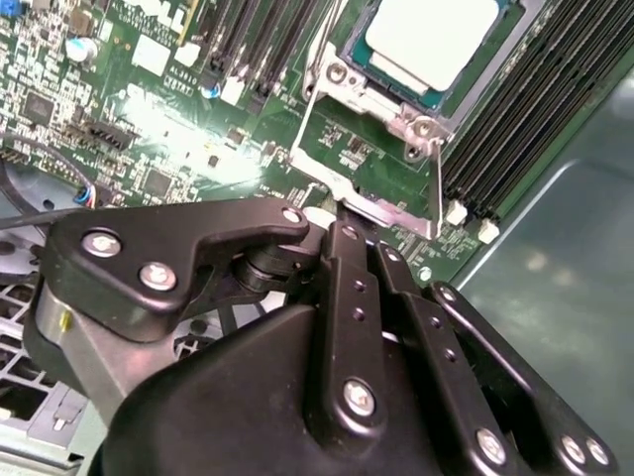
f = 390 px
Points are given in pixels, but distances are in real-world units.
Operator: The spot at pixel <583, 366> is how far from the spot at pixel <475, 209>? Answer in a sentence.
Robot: They're about 0.079 metres apart.
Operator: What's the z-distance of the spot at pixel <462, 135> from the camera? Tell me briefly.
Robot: About 0.185 metres.
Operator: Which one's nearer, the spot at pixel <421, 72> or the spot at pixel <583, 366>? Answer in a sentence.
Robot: The spot at pixel <583, 366> is in front.
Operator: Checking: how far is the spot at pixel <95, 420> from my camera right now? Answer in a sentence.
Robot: It's 0.147 metres away.
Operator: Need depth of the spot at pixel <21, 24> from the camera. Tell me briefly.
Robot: Approximately 0.159 metres.
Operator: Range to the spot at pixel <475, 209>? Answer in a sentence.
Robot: I'd say 0.187 metres.
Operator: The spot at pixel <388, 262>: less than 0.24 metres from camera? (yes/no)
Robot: yes
